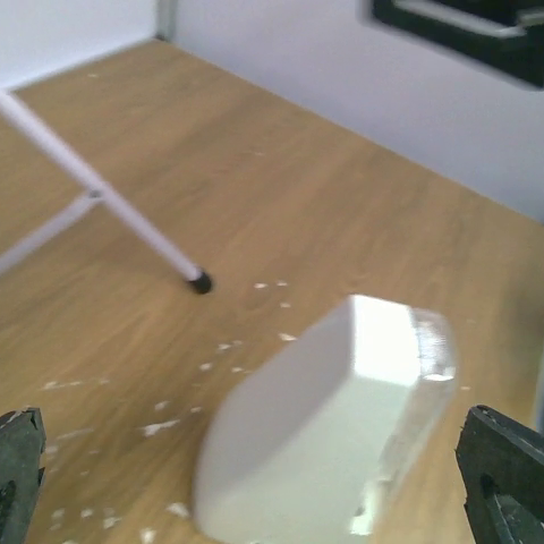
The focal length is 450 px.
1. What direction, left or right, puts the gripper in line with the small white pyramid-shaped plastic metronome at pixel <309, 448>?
Right for the small white pyramid-shaped plastic metronome at pixel <309, 448>.
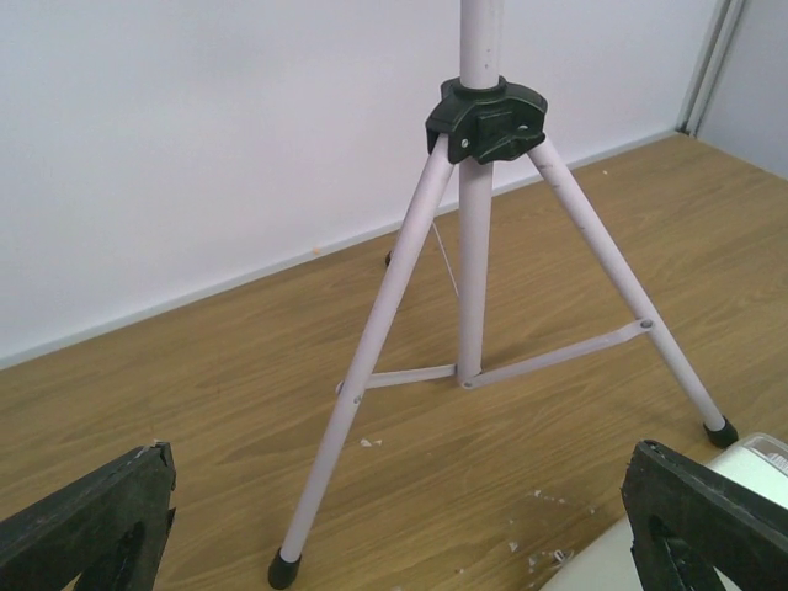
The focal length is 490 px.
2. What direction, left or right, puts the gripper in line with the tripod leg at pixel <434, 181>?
Right for the tripod leg at pixel <434, 181>.
